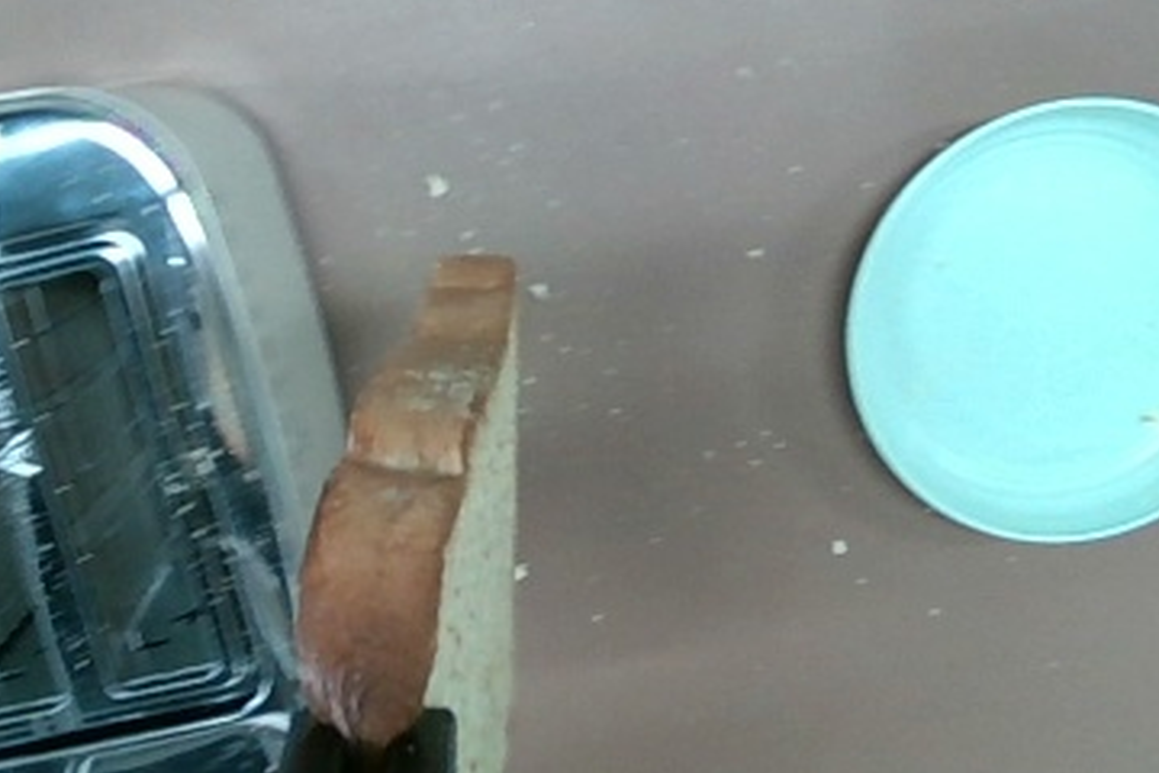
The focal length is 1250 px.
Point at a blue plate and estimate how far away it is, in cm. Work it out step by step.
Pixel: (1076, 291)
Endpoints: (1075, 101), (1075, 539)
Size in pixels = 539 − 101 = 438 px
True size ≈ 19.6 cm
Depth = focal length × true size / size in pixels = 1250 × 19.6 / 438 = 55.9 cm
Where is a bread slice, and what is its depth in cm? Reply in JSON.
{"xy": [407, 623], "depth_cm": 14.5}
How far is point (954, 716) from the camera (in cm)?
59.7
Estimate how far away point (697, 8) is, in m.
0.538
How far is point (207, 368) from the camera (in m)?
0.383
